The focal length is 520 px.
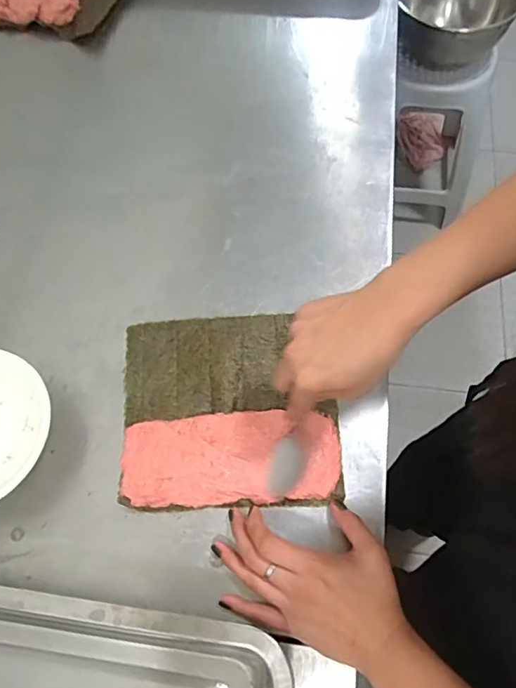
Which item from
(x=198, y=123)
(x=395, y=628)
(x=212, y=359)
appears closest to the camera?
(x=395, y=628)

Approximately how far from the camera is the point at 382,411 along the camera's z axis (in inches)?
19.36

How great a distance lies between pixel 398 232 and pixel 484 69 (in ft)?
1.592

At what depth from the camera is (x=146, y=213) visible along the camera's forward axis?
59.0cm

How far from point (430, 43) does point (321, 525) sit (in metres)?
1.034

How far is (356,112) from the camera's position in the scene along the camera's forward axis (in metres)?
0.630

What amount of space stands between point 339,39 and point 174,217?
331 millimetres

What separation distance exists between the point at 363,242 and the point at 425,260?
0.655ft

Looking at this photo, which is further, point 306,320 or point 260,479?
point 260,479

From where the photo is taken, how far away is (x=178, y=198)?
596 millimetres

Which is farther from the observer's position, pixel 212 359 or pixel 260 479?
pixel 212 359

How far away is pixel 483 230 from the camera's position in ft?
1.151

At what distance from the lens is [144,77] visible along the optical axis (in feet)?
2.185

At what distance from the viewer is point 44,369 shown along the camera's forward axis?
1.695ft

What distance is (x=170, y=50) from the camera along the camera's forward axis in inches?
26.61

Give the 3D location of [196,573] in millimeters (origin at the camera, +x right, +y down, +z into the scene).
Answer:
(-52, 193, 435)

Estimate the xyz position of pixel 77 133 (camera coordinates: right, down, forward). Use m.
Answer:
(-0.219, -0.256, 0.634)

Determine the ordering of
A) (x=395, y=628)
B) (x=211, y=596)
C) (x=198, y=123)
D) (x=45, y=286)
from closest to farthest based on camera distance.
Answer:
(x=395, y=628), (x=211, y=596), (x=45, y=286), (x=198, y=123)

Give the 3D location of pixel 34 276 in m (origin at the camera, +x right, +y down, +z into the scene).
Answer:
(-0.241, -0.072, 0.563)

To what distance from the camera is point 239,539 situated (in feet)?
1.402

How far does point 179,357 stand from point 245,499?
0.494 feet

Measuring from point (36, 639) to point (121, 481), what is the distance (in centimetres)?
13.6

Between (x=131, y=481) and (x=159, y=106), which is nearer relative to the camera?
(x=131, y=481)
